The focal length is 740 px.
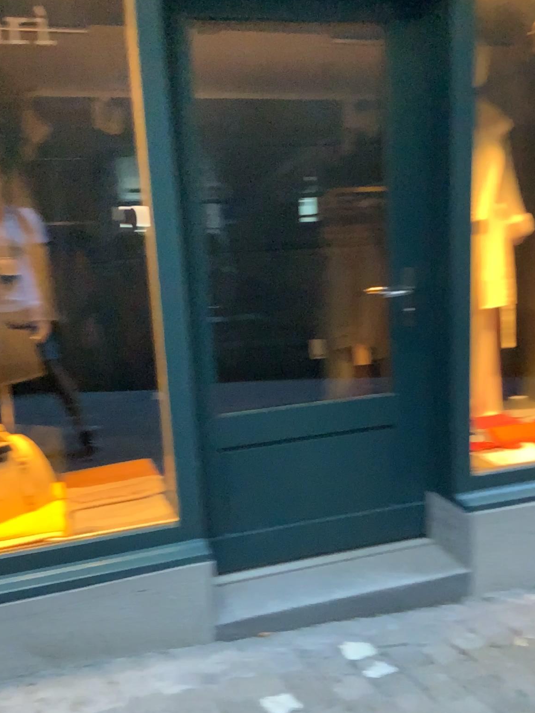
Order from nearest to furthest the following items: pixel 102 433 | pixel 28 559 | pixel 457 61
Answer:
pixel 28 559 → pixel 457 61 → pixel 102 433

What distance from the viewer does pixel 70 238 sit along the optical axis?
2136mm

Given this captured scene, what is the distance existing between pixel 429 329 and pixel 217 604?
1.20m

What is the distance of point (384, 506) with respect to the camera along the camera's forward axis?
8.89ft

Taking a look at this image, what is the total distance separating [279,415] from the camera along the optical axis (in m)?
2.55

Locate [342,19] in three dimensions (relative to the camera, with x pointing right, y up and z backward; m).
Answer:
(0.24, 1.09, -2.43)

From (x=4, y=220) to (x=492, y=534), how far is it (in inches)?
77.2

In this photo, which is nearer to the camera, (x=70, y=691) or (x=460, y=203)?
(x=70, y=691)

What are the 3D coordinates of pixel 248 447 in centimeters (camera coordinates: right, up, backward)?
(-7, -31, -253)

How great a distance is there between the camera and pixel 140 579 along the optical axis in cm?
220

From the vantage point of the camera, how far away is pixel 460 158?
244cm

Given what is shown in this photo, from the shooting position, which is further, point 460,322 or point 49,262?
point 460,322

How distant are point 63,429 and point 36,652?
82 centimetres

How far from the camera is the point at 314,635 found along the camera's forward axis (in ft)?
7.53

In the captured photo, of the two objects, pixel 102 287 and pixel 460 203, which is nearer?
pixel 102 287

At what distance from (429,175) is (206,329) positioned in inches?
37.1

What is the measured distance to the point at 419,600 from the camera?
248 cm

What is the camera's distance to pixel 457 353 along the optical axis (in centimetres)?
257

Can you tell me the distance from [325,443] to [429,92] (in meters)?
1.25

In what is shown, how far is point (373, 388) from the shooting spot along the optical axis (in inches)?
108

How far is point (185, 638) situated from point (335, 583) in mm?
554

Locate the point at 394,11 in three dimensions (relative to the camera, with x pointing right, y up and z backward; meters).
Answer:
(0.41, 1.12, -2.45)

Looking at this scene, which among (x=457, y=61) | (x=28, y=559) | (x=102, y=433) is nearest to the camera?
(x=28, y=559)
